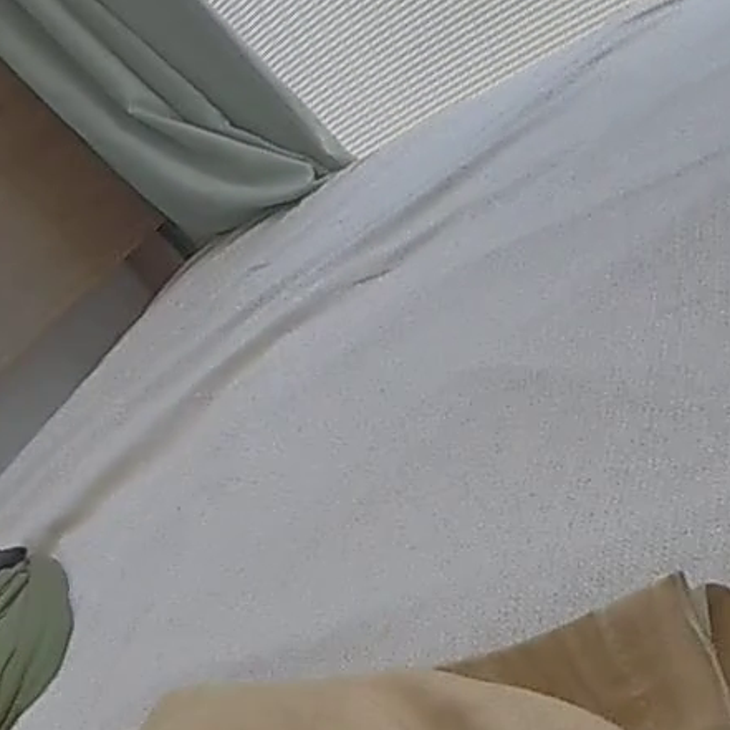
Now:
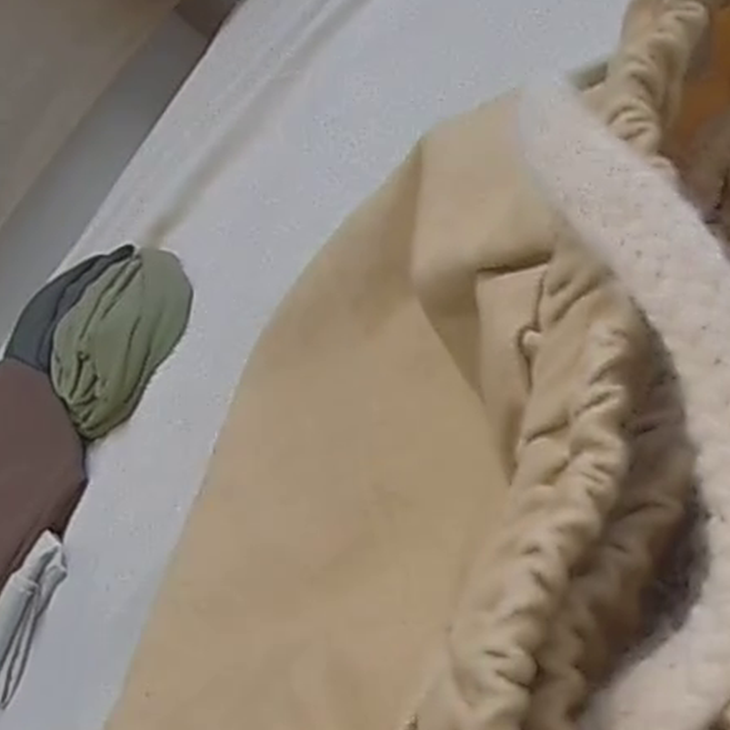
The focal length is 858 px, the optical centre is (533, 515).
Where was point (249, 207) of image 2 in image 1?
[138, 548]
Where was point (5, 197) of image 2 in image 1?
out of view
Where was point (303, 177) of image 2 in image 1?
[191, 541]
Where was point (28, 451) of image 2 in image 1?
out of view
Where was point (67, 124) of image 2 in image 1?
out of view
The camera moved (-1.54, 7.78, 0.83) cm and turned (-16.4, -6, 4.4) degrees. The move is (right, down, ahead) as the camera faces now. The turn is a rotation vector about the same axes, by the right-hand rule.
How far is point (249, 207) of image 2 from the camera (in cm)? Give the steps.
In image 1: (138, 548)
Lens distortion: too large to triangulate
Depth ≈ 47.2 cm
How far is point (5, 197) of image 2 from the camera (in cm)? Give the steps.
In image 1: out of view, so can't triangulate
Depth ≈ 94.1 cm
